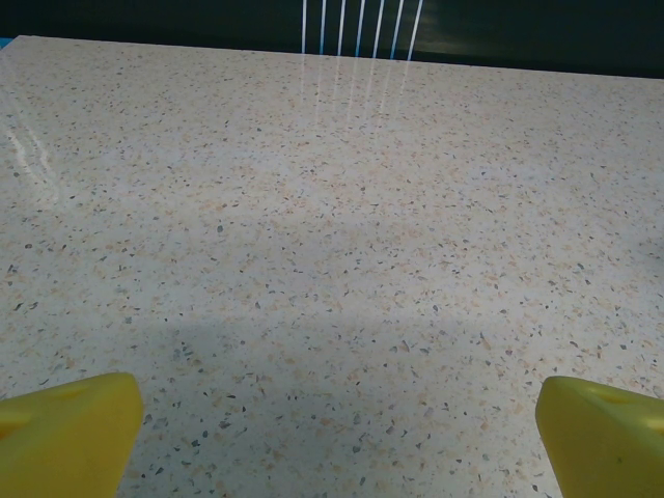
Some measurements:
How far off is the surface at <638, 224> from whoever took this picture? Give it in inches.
Around 10.5 in.
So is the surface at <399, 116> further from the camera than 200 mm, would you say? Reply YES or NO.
YES.
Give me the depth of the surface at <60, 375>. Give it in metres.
Around 0.169 m.
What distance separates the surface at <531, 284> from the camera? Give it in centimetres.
Around 22.3 cm.
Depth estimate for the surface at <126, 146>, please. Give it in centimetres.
Around 27.9 cm.
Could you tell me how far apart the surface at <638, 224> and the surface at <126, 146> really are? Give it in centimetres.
Around 35.3 cm.
